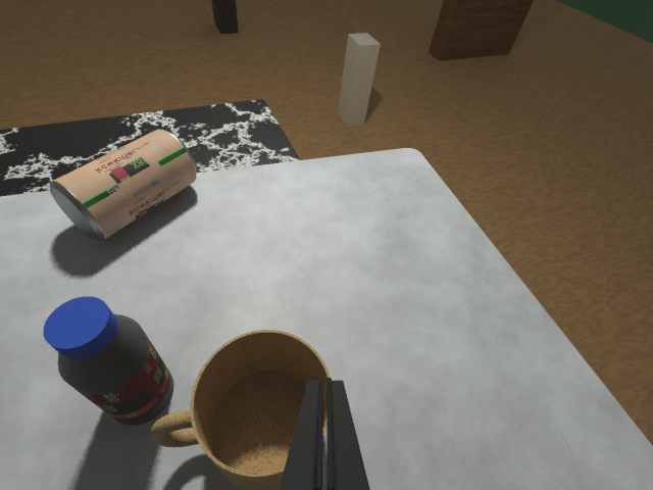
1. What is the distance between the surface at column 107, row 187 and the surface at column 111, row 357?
Around 19 cm
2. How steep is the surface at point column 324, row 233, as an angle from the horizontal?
Around 0°
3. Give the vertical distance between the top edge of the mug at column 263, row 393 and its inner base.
Around 7 cm
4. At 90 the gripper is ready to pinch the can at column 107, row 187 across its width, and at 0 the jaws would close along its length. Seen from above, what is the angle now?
Around 56°
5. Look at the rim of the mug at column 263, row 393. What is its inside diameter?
Around 8 cm
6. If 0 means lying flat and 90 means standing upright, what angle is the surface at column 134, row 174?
Around 41°
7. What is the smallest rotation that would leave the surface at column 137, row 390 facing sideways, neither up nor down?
Around 0°
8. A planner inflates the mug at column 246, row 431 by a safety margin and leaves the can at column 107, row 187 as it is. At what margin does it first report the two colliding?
Around 19 cm
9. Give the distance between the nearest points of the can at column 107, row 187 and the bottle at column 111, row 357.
Around 13 cm
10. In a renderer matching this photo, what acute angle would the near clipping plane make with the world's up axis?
Around 50°
